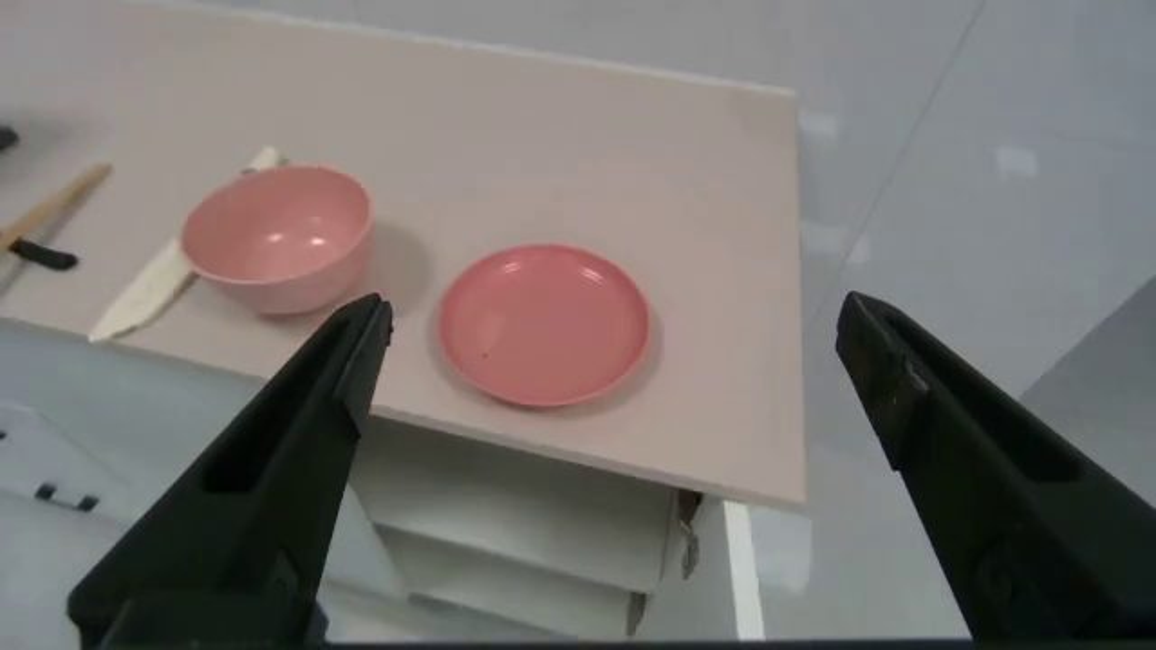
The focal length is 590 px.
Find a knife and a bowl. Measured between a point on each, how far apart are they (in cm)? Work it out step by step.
Knife: pixel (145, 304), depth ≈ 49.2 cm
Bowl: pixel (277, 235), depth ≈ 52.8 cm
Offset across the image ≈ 11.3 cm
Depth offset = 52.8 - 49.2 = 3.6 cm
Distance = √(offset across the image² + depth offset²) = √(11.3² + 3.6²) = 11.9 cm
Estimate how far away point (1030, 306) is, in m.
0.975
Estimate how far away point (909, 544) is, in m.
1.120
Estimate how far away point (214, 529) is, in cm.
7.2
